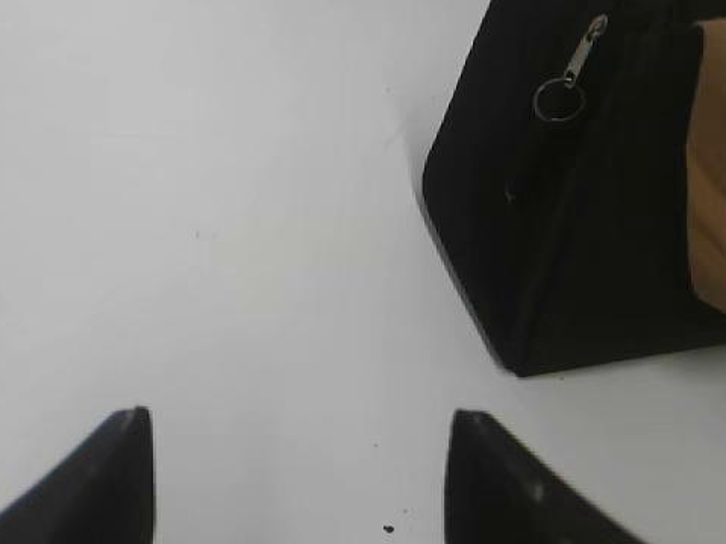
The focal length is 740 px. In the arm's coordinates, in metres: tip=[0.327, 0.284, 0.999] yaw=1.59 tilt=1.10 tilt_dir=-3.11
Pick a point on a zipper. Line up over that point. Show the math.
Zipper: pixel (573, 70)
Spot straight below the gripper: below the picture
Gap right in the picture ≈ 0.123 m
Gap up in the picture ≈ 0.240 m
Picture right, in the arm's axes = (cos(yaw), sin(yaw)) = (cos(1.59), sin(1.59)) = (-0.019, 1.000)
Picture up, in the arm's axes = (-sin(yaw), cos(yaw)) = (-1.000, -0.019)
Move = gap right × picture right + gap up × picture up = 0.123 × (-0.019, 1.000) + 0.240 × (-1.000, -0.019) = (-0.242, 0.118) m
Target = tip + move = (0.327, 0.284) + (-0.242, 0.118) = (0.085, 0.402) m
Distance to move = √((-0.242)² + 0.118²) = 0.269 m
Lined up before the move (within 0.02 m)? 0.269 ≥ 0.02, so no
